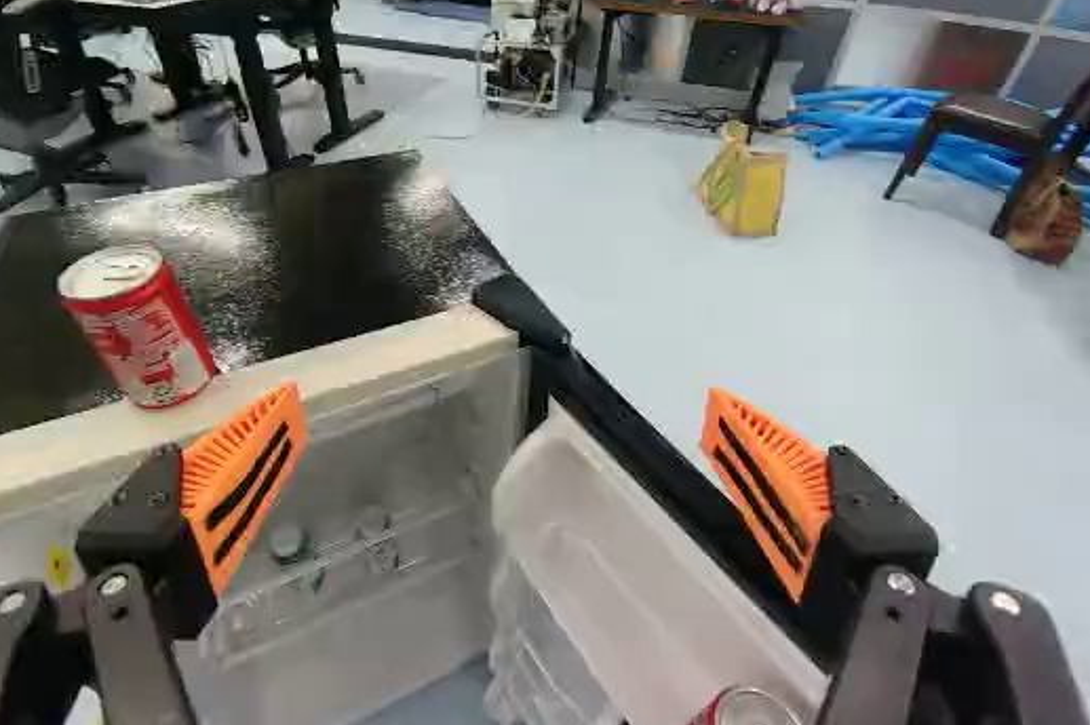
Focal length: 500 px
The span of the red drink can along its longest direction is 11.0 cm.
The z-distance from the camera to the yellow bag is 197.1 cm.
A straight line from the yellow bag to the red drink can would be 208.8 cm long.
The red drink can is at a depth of 30.6 cm.
